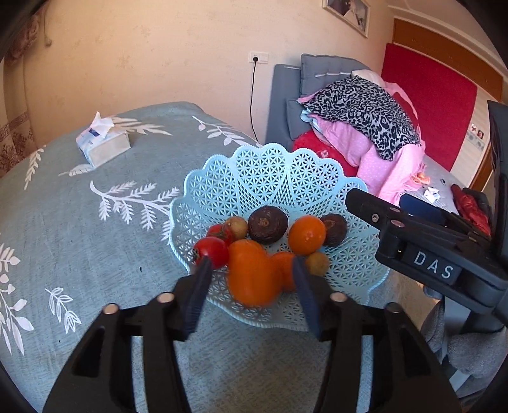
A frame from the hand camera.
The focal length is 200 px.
**Between the pale blue lattice basket and the blurred orange, what's closest to the camera?**
The blurred orange.

**How far is the tissue box from me, looking through this camera?**
~26.9 centimeters.

**To grasp the blurred orange, what opening width is needed?**
~4.2 centimeters.

